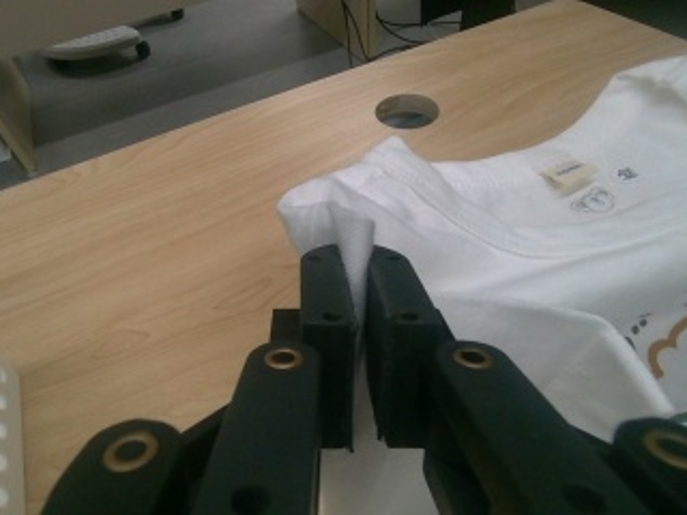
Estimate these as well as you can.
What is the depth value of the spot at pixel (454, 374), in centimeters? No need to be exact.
7 cm
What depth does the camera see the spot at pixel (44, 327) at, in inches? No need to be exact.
10 in
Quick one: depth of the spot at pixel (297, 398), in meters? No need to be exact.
0.06 m
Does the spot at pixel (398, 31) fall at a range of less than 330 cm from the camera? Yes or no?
yes
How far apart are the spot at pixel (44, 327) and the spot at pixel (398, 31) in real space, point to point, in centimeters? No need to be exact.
171 cm
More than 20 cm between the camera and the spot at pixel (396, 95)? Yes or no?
yes
